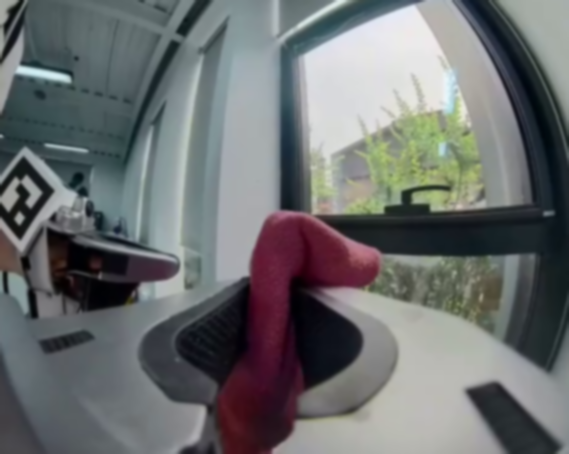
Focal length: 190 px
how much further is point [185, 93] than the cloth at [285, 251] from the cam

38.3 inches

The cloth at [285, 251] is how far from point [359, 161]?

23.8 inches

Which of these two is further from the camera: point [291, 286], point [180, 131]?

point [180, 131]

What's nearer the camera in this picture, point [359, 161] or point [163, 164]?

point [359, 161]

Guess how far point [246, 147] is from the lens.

19.2 inches

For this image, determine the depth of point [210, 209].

18.2 inches

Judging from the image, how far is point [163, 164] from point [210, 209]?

37.0 inches

